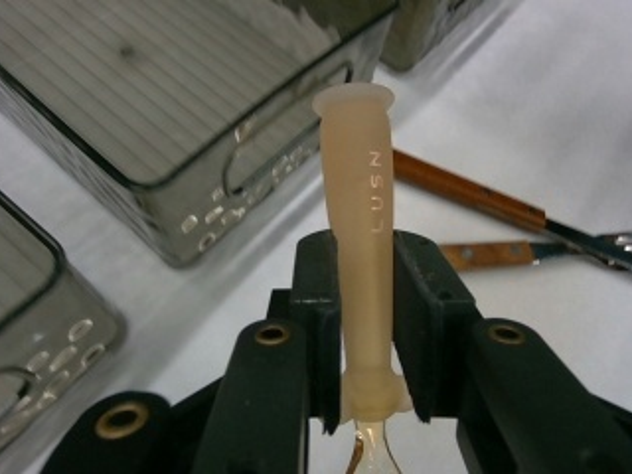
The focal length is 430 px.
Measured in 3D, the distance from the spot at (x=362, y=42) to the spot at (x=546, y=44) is 21 centimetres.
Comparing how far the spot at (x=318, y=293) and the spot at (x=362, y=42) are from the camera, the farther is the spot at (x=362, y=42).
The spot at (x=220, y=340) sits 20 centimetres from the camera.
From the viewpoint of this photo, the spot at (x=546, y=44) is 32 centimetres away.
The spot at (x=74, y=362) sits 17 centimetres from the camera.
